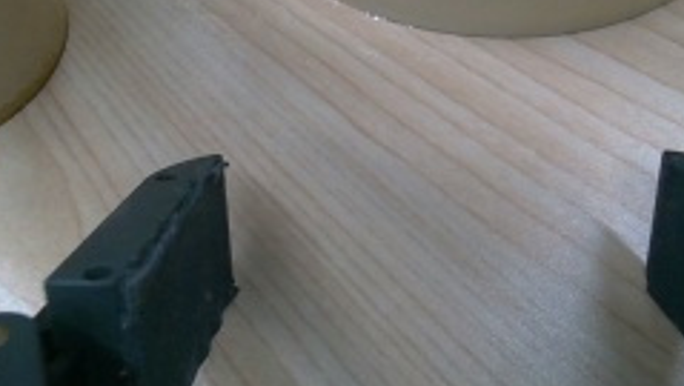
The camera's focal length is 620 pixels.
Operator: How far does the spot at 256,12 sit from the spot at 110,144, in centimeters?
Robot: 4.1 centimeters
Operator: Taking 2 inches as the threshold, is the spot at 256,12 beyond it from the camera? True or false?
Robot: true
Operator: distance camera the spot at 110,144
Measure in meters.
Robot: 0.121 meters
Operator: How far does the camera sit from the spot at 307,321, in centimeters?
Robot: 10.4 centimeters
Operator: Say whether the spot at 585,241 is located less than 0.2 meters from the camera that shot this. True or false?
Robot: true
